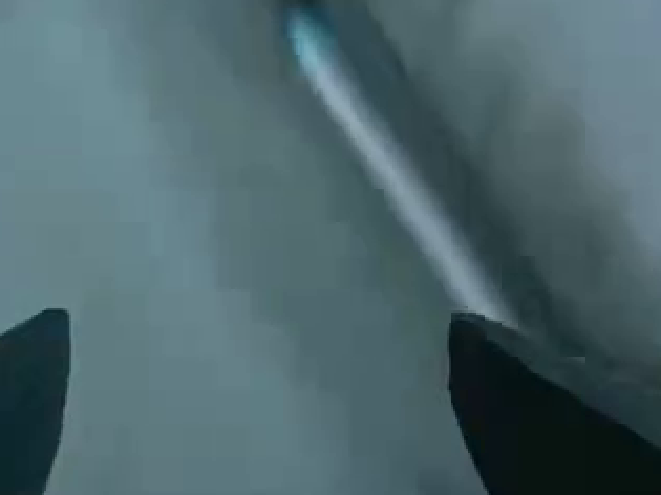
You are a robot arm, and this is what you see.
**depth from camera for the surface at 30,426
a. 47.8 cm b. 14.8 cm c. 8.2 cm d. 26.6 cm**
c. 8.2 cm

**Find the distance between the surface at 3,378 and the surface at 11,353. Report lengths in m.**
0.007 m

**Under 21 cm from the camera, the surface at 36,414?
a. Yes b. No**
a. Yes

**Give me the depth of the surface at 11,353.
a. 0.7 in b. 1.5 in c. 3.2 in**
c. 3.2 in

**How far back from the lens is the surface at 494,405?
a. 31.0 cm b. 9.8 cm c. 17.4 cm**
b. 9.8 cm

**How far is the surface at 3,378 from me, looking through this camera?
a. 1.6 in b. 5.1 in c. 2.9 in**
c. 2.9 in

